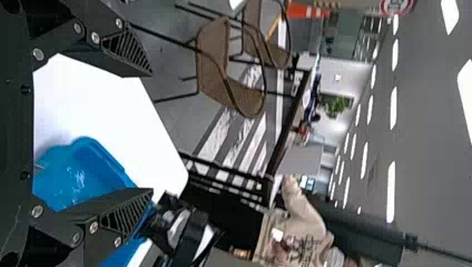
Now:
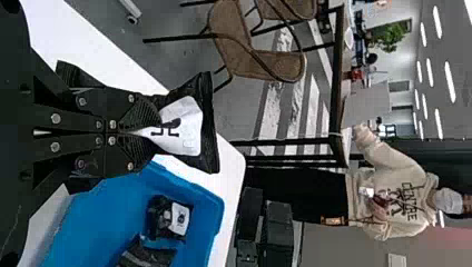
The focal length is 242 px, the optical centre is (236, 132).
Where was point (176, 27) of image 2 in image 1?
[162, 23]
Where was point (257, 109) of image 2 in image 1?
[207, 127]
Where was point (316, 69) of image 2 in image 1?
[270, 109]
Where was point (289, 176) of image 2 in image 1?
[217, 201]
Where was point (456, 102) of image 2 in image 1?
[364, 179]
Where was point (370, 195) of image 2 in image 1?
[278, 238]
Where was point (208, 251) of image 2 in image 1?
[130, 257]
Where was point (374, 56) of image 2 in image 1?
[318, 117]
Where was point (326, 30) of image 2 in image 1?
[289, 80]
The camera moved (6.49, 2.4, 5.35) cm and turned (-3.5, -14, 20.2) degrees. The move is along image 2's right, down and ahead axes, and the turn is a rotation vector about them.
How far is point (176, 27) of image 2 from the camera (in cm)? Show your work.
Same point in image 1: (162, 23)
Lens distortion: small
Corrected for the turn = (162, 23) rotated by (3.5, 14, -20.2) degrees = (187, 34)
Shift in x = 187 - 176 = 11 px
Pixels from centre = 187 - 236 = -49 px
Depth = (focal length * move right - pixels from centre * move ahead) / shift = (242 * 6.49 - (-49) * 5.35) / 11 = (1570.58 - (-262.15)) / 11 = 1832.73 / 11 = 166.6 cm
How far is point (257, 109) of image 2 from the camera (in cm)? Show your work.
Same point in image 1: (207, 127)
Lens distortion: small
Corrected for the turn = (207, 127) rotated by (3.5, 14, -20.2) degrees = (263, 112)
Shift in x = 263 - 257 = 6 px, too small to triangulate
Estimated depth ≈ 259.3 cm
